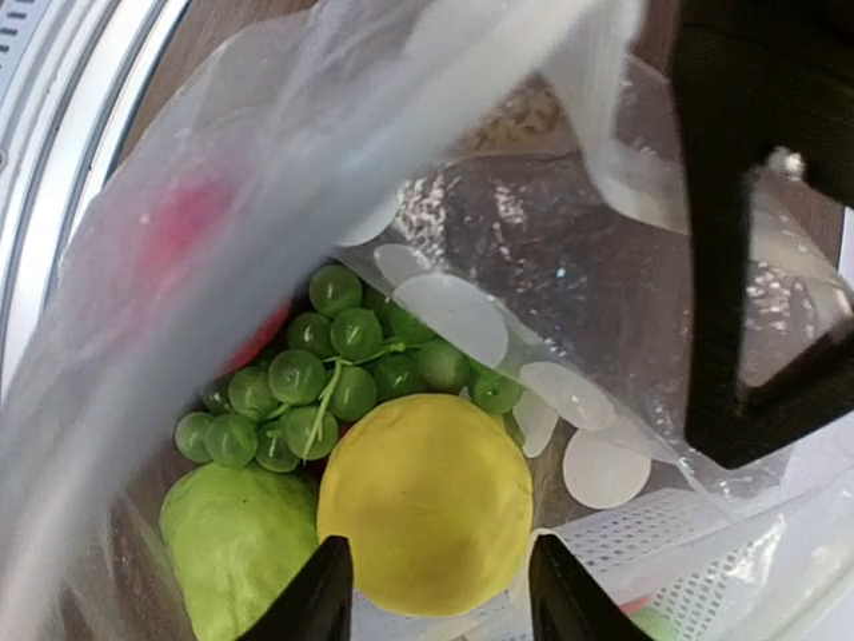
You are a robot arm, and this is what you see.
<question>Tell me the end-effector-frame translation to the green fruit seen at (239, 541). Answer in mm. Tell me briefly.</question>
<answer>Shift 64 mm left, 29 mm down and 23 mm forward.</answer>
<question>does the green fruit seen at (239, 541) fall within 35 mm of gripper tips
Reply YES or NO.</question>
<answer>NO</answer>
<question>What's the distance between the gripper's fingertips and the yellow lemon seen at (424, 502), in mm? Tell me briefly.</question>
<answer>About 20 mm from the yellow lemon seen at (424, 502).</answer>
